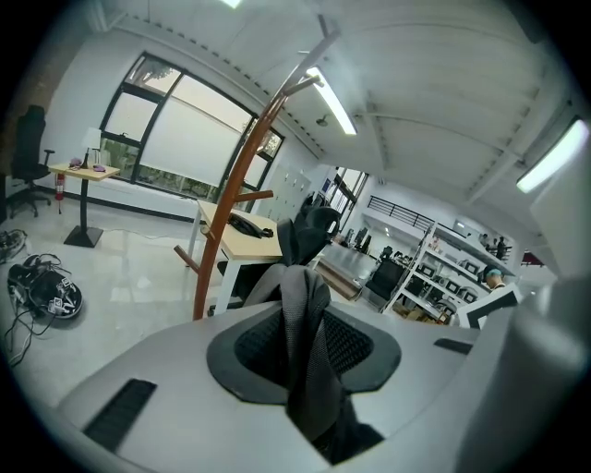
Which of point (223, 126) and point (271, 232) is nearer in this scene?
point (271, 232)

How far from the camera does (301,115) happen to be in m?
2.24

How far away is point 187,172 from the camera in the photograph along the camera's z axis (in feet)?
6.56

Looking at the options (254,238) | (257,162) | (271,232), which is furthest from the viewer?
(257,162)

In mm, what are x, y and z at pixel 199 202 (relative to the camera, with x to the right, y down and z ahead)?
(-847, -277, 1047)

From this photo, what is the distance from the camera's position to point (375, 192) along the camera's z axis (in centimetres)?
422.5

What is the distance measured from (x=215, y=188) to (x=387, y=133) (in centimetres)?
324.5

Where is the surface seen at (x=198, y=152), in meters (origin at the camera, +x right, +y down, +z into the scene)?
(-1.778, -1.465, 1.961)

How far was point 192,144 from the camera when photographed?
1.82 meters

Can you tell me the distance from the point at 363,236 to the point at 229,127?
4.67 metres

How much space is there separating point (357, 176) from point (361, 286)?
3.59 m

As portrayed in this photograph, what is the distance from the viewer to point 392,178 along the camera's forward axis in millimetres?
2463

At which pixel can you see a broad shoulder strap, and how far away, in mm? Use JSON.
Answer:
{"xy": [300, 314], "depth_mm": 95}

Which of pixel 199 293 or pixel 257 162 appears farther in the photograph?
pixel 257 162

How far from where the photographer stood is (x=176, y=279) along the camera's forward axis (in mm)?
997

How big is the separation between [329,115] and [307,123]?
0.68 m

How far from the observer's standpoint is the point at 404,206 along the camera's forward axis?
3739 millimetres

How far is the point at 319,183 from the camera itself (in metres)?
4.03
